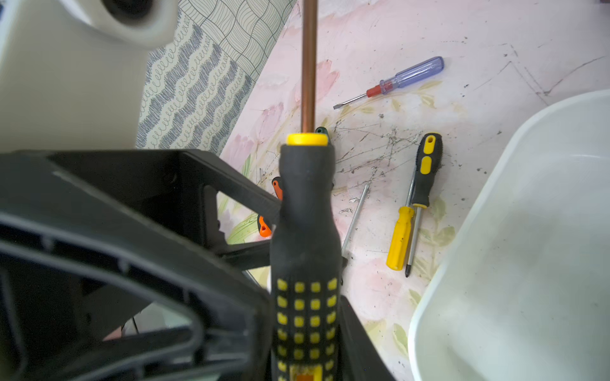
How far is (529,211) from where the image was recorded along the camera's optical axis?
0.195m

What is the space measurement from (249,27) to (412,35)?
47.9 centimetres

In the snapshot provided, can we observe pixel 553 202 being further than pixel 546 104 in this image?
No

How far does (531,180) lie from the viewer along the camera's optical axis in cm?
20.0

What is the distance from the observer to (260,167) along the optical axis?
0.479m

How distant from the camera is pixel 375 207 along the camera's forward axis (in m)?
0.290

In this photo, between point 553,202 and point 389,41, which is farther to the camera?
point 389,41

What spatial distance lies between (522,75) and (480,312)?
242mm

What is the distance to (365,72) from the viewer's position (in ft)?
1.252

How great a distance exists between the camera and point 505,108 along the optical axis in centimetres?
23.6

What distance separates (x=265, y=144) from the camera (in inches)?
19.54

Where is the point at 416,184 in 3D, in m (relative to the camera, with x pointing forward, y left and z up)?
(0.253, -0.136, 0.001)

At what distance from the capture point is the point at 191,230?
11.6 centimetres

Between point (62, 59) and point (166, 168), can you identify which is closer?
point (62, 59)

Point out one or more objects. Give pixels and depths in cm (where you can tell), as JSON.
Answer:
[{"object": "purple-handled screwdriver", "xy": [412, 70], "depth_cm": 30.4}, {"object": "held screwdriver", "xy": [305, 214]}, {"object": "yellow-handled screwdriver", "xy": [401, 237], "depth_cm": 24.2}]

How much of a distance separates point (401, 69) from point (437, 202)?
0.210m

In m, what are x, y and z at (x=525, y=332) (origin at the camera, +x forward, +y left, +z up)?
(0.174, -0.183, -0.112)

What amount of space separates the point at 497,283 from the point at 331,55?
446 mm
